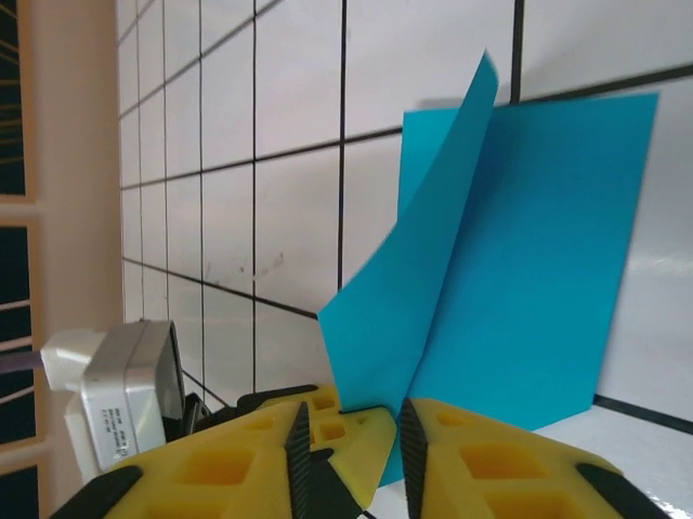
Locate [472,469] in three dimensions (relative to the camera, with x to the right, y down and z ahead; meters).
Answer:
(0.022, 0.035, 0.073)

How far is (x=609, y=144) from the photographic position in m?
0.132

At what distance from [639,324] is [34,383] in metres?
0.732

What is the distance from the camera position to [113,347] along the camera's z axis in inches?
6.01

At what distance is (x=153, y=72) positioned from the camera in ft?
1.578

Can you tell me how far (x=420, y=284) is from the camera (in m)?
0.162

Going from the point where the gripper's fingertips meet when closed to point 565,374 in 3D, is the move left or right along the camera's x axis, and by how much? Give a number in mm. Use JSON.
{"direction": "right", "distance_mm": 73}

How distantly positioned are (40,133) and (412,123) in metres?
0.618

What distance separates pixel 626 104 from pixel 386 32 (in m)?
0.118

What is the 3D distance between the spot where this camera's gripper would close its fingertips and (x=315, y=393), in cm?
11.9

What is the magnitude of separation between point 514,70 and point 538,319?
91mm

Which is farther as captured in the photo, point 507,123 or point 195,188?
point 195,188

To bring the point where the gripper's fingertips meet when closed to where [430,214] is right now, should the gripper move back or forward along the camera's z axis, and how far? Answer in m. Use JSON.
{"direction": "forward", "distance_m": 0.054}

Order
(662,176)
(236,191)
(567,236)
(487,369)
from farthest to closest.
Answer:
(236,191)
(487,369)
(567,236)
(662,176)

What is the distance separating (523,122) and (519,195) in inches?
1.01

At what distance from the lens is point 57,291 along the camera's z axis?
613 millimetres

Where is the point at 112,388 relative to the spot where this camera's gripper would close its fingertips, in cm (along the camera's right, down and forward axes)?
(-7.8, 0.6, 4.5)

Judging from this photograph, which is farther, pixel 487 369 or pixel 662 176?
pixel 487 369

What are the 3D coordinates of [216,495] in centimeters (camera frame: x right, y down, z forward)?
(-1.8, 3.1, 5.8)

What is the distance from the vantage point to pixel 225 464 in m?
0.070

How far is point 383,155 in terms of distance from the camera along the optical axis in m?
0.209

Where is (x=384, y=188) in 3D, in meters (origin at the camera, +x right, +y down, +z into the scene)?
(0.019, -0.037, 0.210)

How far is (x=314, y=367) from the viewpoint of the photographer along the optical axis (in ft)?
0.862

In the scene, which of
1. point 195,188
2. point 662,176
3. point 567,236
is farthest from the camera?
point 195,188

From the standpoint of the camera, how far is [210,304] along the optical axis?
382mm

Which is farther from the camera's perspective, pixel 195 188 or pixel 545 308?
pixel 195 188

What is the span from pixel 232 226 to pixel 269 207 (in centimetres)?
6.1
